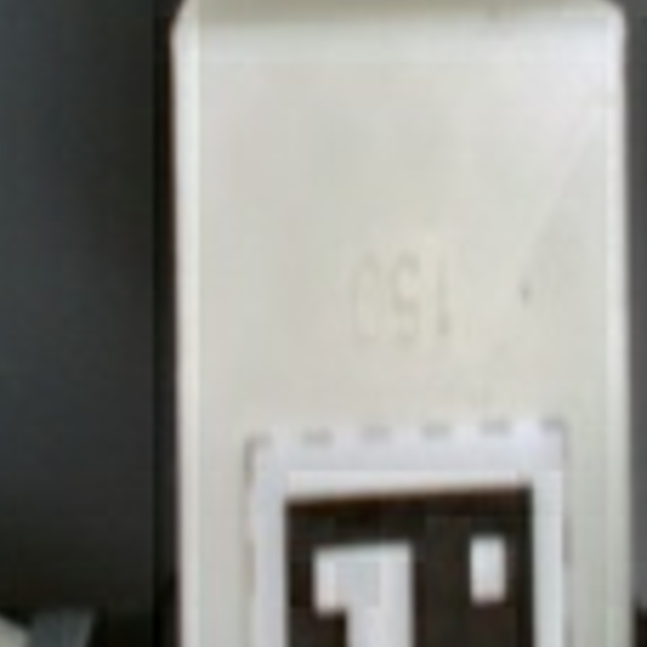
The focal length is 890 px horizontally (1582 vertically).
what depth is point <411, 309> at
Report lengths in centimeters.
Roughly 7cm.

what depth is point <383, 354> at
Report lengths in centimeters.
Roughly 7cm.

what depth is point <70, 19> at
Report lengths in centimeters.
Roughly 12cm.

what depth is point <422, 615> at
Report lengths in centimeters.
Roughly 7cm.

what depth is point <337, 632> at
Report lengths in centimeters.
Roughly 7cm.

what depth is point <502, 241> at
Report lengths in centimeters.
Roughly 7cm.

